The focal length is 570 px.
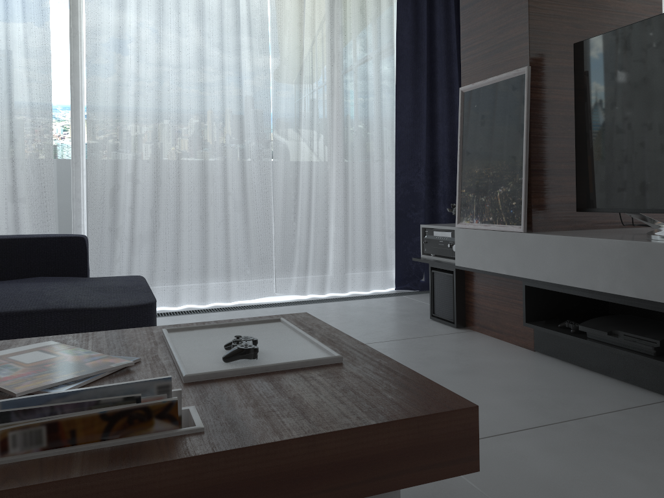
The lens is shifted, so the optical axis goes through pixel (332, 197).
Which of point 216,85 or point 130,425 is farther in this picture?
point 216,85

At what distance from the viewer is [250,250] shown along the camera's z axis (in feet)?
12.0

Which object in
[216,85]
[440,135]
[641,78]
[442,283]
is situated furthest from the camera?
[440,135]

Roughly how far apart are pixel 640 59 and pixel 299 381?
71.3 inches

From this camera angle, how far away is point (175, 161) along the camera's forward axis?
11.5 feet

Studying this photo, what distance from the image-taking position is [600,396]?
1869mm

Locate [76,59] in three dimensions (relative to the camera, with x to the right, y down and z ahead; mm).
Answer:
(-1529, -826, 3431)

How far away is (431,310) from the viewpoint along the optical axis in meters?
3.08

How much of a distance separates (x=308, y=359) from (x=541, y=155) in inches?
67.6

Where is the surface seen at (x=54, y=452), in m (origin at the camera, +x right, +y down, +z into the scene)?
(-0.35, 0.32, 0.72)

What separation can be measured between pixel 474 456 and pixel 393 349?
1641 millimetres

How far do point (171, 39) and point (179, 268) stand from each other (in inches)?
55.7

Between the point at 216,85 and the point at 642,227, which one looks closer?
the point at 642,227

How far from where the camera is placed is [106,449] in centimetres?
74

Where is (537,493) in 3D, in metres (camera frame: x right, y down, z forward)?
(0.45, 0.65, 1.27)

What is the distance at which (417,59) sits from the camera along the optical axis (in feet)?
13.5

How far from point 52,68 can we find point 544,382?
3.13 meters

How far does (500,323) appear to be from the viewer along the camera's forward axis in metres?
2.62

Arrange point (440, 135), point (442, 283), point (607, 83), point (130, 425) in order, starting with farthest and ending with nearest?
1. point (440, 135)
2. point (442, 283)
3. point (607, 83)
4. point (130, 425)

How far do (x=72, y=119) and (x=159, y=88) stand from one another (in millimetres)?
545

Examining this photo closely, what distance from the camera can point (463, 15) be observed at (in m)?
2.86

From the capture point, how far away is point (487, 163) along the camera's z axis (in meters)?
2.66

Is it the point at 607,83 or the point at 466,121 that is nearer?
the point at 607,83
